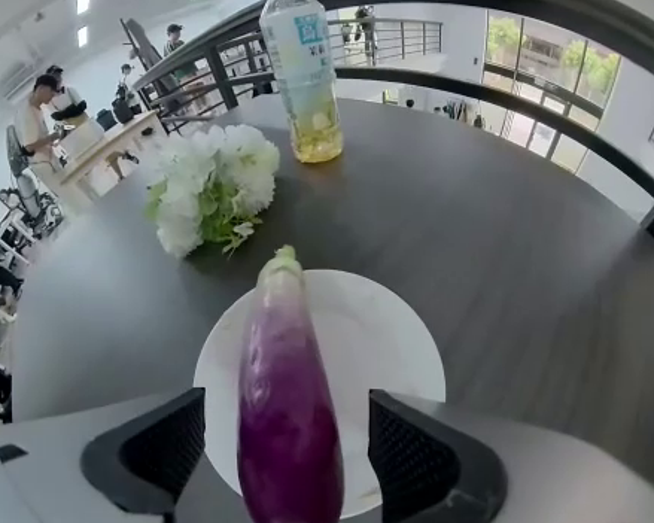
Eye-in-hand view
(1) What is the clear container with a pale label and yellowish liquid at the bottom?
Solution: It is a plastic drink bottle.
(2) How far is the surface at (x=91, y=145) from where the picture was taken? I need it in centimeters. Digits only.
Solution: 122.0
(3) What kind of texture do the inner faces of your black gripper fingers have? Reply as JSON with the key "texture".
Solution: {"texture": "bumpy"}
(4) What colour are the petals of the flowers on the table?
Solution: White
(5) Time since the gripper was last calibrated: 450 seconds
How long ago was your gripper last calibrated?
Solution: 450 seconds ago
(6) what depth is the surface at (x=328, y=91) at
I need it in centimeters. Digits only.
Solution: 22.7
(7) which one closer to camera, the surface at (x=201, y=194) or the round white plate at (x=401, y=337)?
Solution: round white plate at (x=401, y=337)
